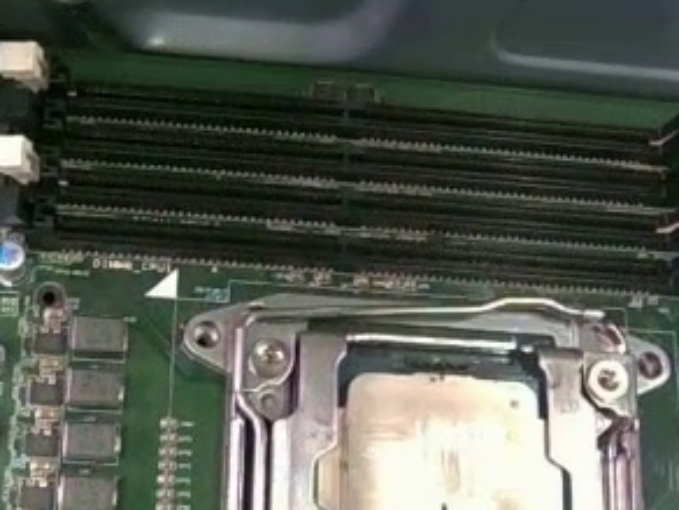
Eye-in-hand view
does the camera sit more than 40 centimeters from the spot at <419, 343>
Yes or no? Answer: No
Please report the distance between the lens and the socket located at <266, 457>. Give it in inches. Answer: 7.0 inches
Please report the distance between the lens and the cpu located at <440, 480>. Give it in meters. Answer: 0.181 meters
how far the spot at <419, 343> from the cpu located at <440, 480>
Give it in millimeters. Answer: 28 millimeters
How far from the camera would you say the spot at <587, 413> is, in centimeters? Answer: 19.4 centimeters
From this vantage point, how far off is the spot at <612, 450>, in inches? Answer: 7.6 inches
